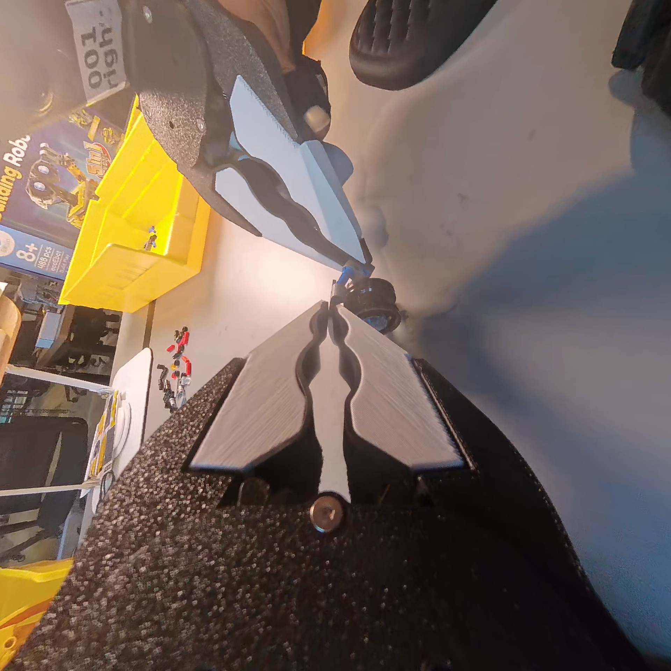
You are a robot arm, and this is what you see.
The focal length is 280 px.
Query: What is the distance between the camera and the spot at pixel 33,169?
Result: About 47.2 cm.
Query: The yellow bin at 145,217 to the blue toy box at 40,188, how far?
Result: About 15.1 cm.
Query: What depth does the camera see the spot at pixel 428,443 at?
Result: About 6.9 cm.
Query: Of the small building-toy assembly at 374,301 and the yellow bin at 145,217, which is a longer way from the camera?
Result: The yellow bin.
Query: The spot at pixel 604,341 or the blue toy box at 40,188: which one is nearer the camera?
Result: The spot at pixel 604,341.
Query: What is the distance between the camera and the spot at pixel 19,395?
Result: About 247.3 cm.
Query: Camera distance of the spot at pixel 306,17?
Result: About 16.6 cm.
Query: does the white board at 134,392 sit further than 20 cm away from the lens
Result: Yes.
